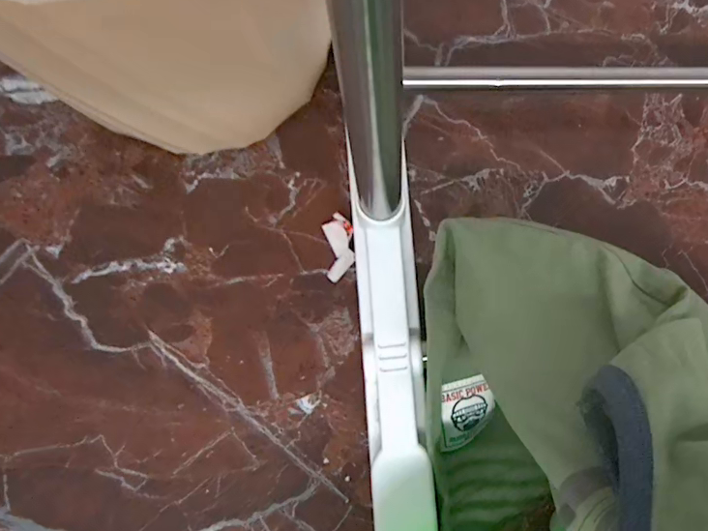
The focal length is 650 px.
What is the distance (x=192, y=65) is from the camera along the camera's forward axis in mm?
312

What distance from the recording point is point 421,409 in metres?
0.360

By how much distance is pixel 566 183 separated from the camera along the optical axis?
1.399ft

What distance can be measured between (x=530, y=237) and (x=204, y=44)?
0.175 m

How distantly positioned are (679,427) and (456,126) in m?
0.251

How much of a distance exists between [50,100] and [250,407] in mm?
201

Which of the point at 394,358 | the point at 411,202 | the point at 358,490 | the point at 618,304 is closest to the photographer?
the point at 618,304

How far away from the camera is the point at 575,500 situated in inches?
11.11

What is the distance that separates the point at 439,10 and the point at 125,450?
315mm

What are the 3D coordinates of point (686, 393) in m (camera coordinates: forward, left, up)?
(0.261, -0.146, -0.054)

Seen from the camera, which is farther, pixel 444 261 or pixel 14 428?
pixel 14 428

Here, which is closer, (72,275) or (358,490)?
(358,490)

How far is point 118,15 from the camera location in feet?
0.877

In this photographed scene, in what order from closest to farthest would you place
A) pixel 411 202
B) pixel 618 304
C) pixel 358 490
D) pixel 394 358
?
pixel 618 304, pixel 394 358, pixel 358 490, pixel 411 202

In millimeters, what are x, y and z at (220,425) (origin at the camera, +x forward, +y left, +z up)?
(407, 67, -85)

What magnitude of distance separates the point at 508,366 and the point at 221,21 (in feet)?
0.626

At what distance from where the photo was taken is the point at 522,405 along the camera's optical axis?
0.321 m

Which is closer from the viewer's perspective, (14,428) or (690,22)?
(14,428)

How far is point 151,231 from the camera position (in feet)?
1.424

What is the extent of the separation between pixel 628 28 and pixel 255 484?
0.377m

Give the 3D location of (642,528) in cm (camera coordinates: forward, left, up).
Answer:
(22.9, -11.0, -9.6)

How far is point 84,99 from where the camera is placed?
345 mm

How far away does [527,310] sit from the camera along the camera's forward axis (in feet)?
1.123
